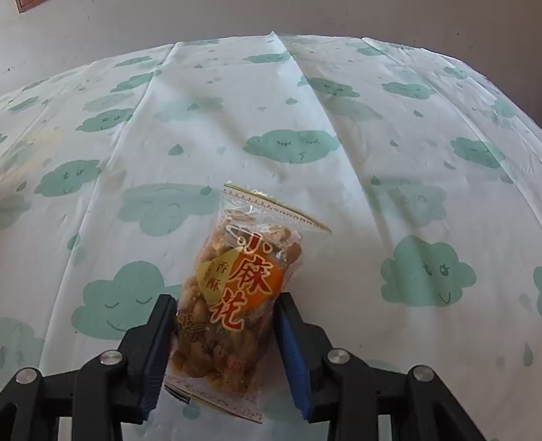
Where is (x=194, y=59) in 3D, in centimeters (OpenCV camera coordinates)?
(-9.9, -22.4, 35.3)

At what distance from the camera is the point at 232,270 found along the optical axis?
107mm

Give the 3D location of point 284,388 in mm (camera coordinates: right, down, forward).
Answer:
(8, 68, 106)

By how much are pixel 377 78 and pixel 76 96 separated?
39.6 centimetres

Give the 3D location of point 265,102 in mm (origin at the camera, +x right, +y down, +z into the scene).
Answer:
(-3, -109, 258)

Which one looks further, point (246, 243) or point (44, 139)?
point (44, 139)

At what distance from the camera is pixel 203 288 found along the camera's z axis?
10.3 centimetres

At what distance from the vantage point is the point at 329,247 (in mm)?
153

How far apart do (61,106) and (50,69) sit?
1.057 metres

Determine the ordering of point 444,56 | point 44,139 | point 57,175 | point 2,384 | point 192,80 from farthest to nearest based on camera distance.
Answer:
point 444,56
point 192,80
point 44,139
point 57,175
point 2,384

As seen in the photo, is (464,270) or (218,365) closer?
(218,365)

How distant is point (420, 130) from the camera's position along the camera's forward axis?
0.776ft

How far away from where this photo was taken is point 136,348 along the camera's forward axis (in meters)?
0.073

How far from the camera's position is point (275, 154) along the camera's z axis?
0.671 feet

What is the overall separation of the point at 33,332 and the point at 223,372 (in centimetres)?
11.0

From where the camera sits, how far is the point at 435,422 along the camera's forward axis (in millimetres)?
50

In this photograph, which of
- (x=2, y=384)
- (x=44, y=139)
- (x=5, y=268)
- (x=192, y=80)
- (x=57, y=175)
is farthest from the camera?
(x=192, y=80)

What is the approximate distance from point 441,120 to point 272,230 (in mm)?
247

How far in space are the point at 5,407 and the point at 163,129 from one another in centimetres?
23.1

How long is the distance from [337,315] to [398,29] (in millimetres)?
1298

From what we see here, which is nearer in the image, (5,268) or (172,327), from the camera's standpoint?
(172,327)

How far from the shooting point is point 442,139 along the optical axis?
23.0cm

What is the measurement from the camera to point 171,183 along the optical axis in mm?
184
